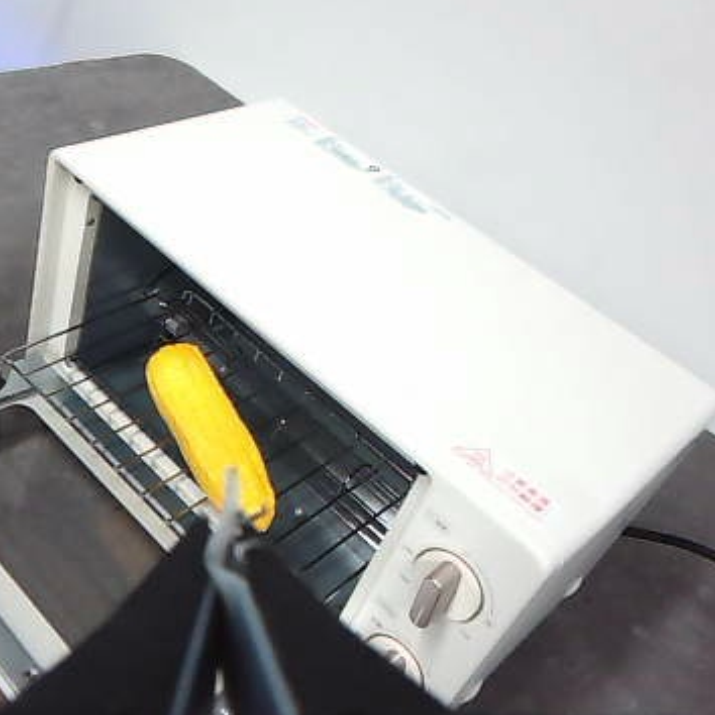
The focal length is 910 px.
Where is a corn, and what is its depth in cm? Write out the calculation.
Location: (211, 427)
Edge pixels: (162, 349), (265, 529)
Size in the image = √((265 − 162)² + (529 − 349)²) = 207 px
Actual size ≈ 12.4 cm
Depth = focal length × actual size / size in the image = 910 × 12.4 / 207 = 54.5 cm
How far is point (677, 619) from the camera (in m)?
0.664
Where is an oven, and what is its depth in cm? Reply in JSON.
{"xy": [411, 287], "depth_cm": 52.4}
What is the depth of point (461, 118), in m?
0.926
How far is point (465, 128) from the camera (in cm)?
92.6
